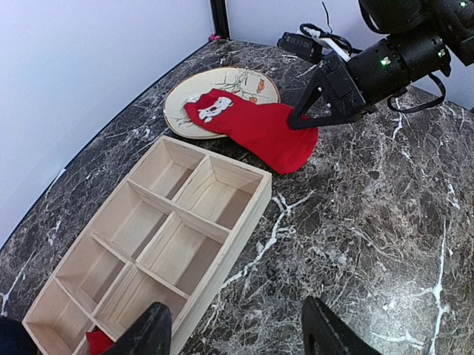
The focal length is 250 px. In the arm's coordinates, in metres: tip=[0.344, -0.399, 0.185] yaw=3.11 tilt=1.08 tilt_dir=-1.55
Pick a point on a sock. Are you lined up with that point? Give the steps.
Sock: pixel (255, 129)
Where the gripper would land if it went straight down: (253, 333)
Error right in the picture ≈ 0.017 m
Error up in the picture ≈ 0.244 m
Picture right, in the arm's axes = (cos(yaw), sin(yaw)) = (cos(3.11), sin(3.11)) = (-1.000, 0.032)
Picture up, in the arm's axes = (-sin(yaw), cos(yaw)) = (-0.032, -1.000)
Move = error right · picture right + error up · picture up = 0.017 · (-1.000, 0.032) + 0.244 · (-0.032, -1.000) = (-0.025, -0.243) m
Target = tip + move = (0.344, -0.399) + (-0.025, -0.243) = (0.319, -0.642) m
Distance to move = √((-0.025)² + (-0.243)²) = 0.244 m
Lined up (within 0.02 m)? 0.244 ≥ 0.02, so no
